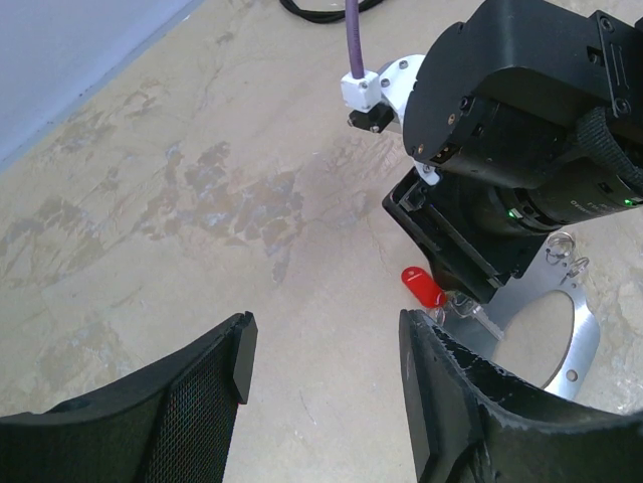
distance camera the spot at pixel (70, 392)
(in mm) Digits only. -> 398
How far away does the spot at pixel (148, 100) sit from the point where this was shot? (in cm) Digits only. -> 51.2
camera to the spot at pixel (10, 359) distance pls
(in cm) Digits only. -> 42.1
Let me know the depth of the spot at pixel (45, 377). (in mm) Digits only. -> 408
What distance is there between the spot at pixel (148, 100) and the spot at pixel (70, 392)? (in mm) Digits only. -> 320
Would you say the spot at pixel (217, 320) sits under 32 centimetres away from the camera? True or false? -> False.
